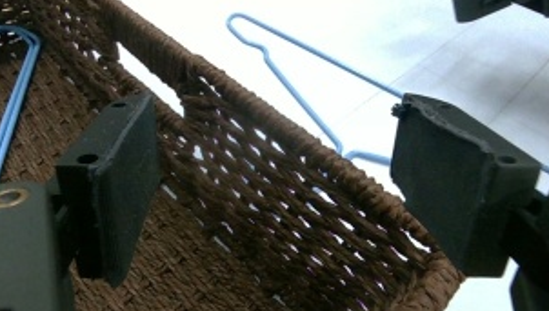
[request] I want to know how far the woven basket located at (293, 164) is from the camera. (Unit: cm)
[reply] Its depth is about 17 cm.
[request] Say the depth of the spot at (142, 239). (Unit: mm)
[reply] I'd estimate 245 mm.
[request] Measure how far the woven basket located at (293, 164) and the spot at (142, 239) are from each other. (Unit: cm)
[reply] I'd say 13 cm.
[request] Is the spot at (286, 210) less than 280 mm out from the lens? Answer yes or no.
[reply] yes
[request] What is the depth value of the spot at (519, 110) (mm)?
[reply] Approximately 398 mm.
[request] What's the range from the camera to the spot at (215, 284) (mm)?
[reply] Looks like 234 mm.
